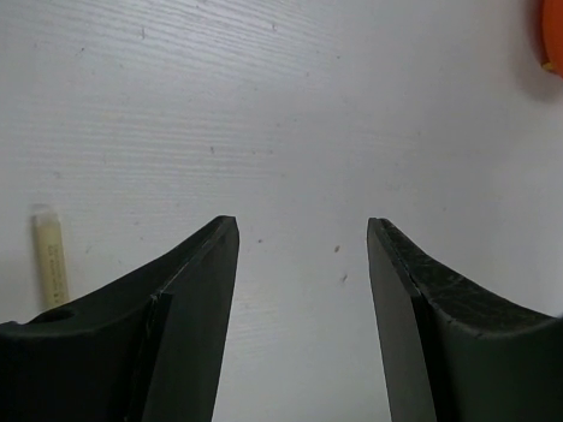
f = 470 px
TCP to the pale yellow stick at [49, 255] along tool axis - 4 centimeters
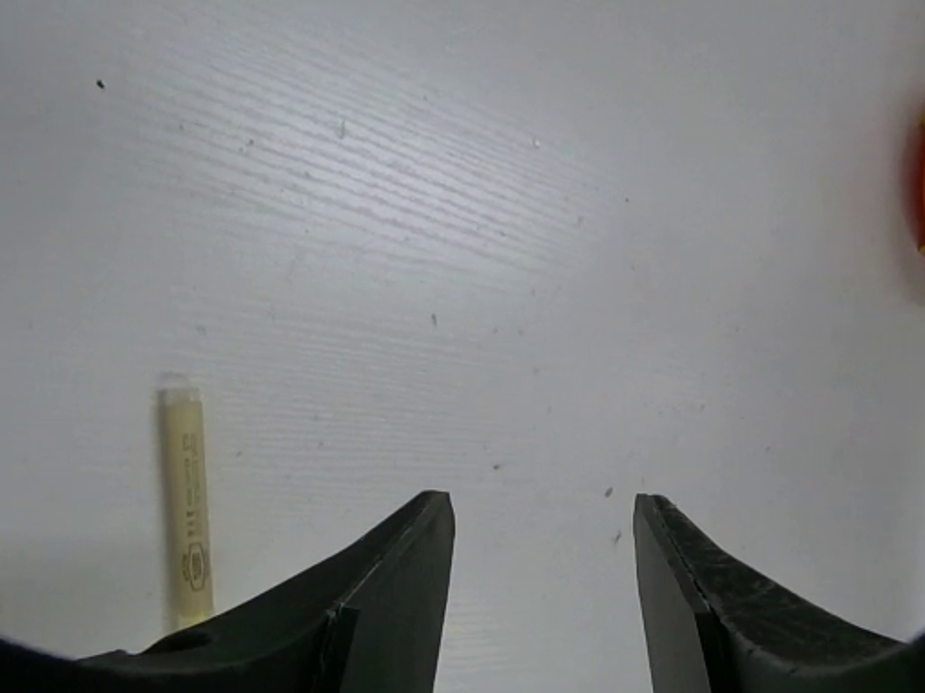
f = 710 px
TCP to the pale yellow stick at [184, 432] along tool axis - 7 centimeters
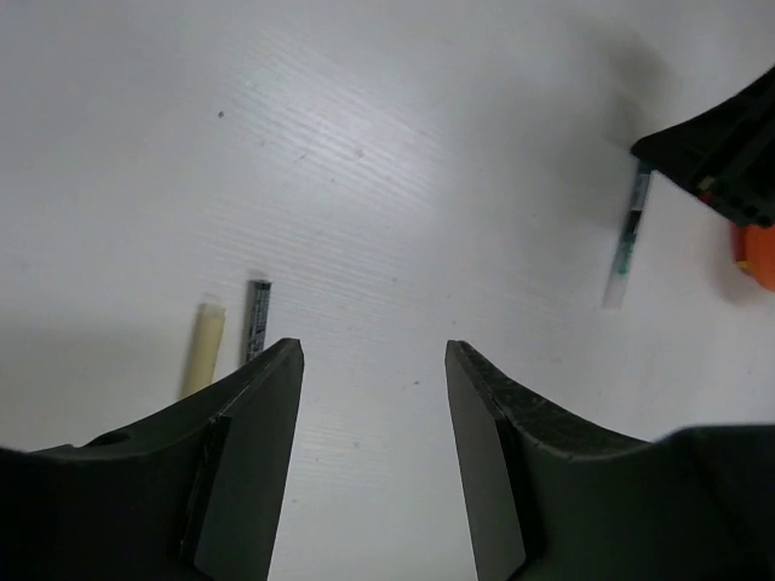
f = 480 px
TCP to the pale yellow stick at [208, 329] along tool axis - 6 centimeters
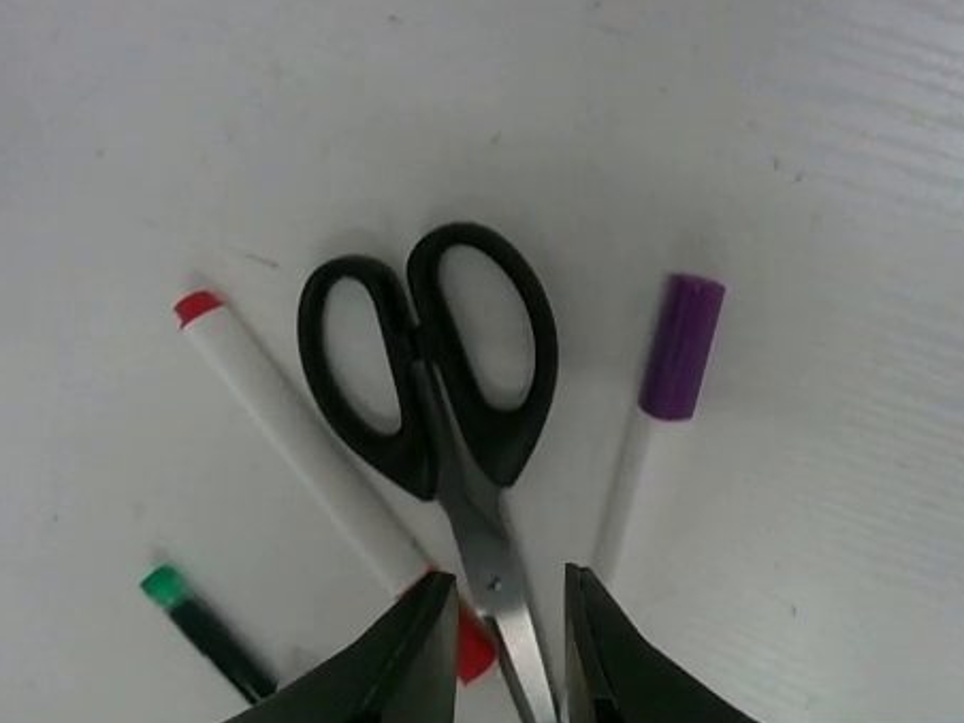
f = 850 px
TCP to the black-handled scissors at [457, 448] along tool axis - 6 centimeters
